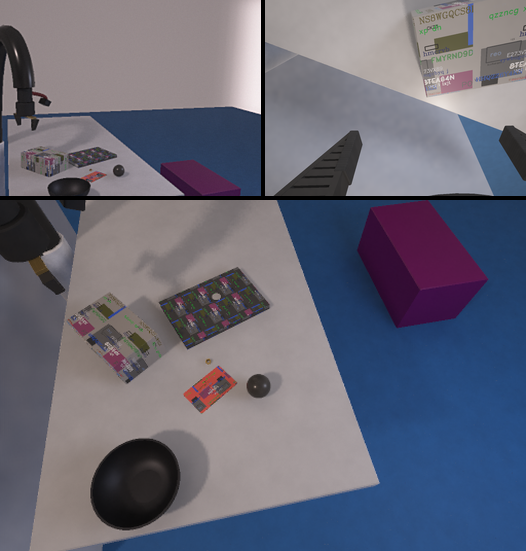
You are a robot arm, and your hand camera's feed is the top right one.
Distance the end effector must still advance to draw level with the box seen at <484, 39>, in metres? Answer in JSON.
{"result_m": 0.089}
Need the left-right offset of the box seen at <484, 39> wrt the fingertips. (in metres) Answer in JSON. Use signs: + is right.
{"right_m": 0.064}
